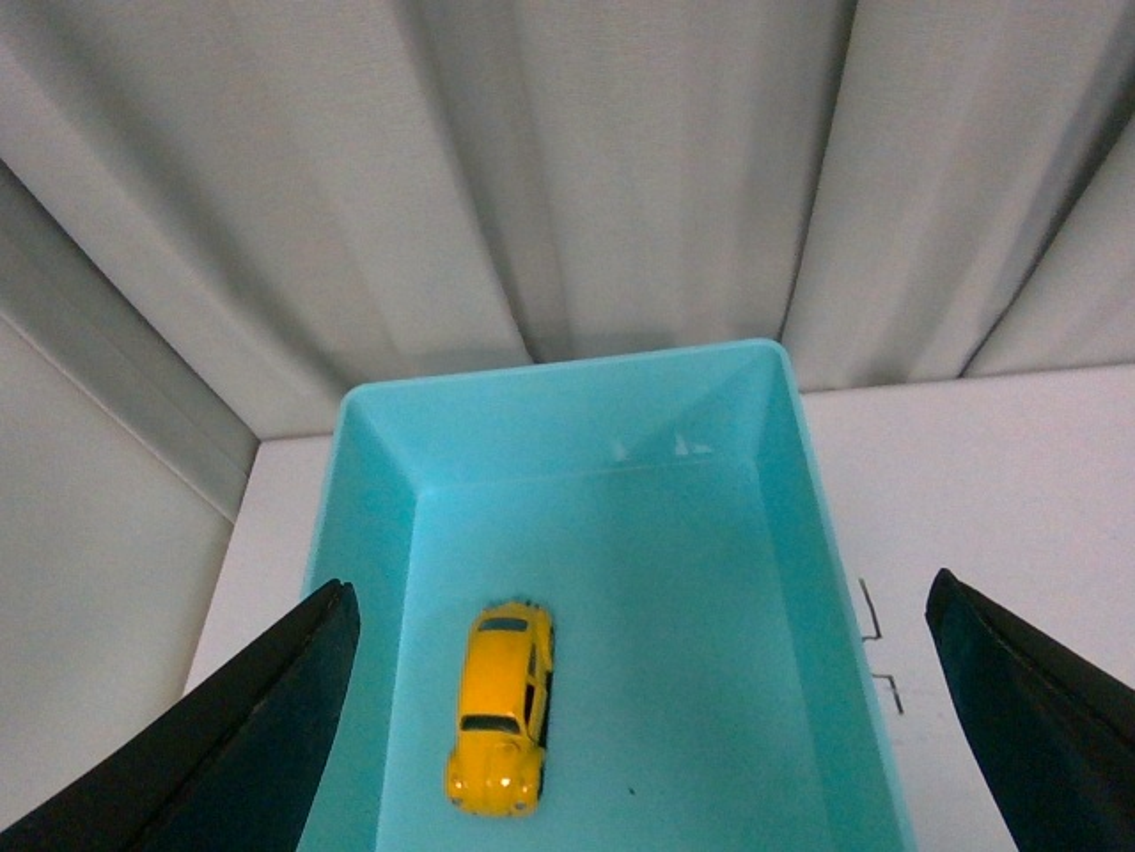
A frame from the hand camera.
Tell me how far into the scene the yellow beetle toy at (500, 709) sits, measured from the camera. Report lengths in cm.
33.4 cm
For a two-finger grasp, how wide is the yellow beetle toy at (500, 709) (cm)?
4.5 cm
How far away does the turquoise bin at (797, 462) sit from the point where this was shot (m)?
0.344 m
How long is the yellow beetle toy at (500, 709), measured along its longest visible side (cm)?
10.2 cm
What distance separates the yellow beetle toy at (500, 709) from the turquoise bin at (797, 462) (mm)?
185 mm
